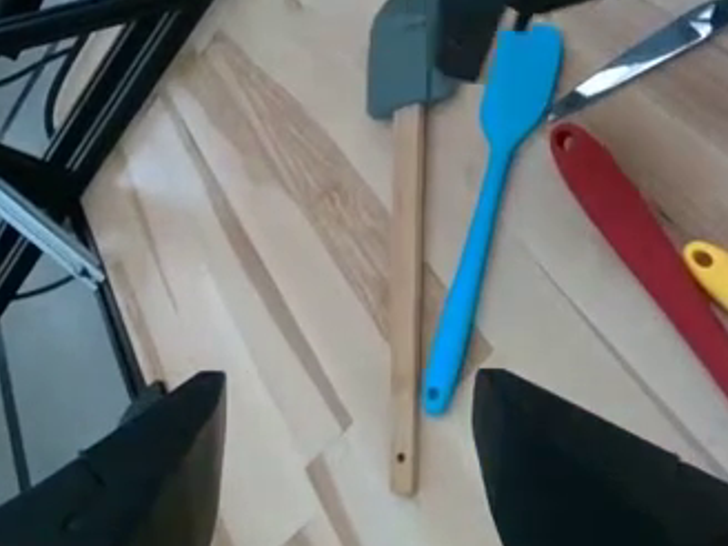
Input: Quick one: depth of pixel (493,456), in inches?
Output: I'd say 3.9 inches.
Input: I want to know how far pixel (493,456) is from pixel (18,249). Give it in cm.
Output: It's about 69.7 centimetres.
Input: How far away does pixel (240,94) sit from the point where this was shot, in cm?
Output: 54.0 centimetres, roughly.
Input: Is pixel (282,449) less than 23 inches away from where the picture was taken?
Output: Yep.
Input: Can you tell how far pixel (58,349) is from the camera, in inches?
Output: Pixel (58,349) sits about 88.8 inches away.
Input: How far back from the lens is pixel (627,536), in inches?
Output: It's 2.8 inches away.
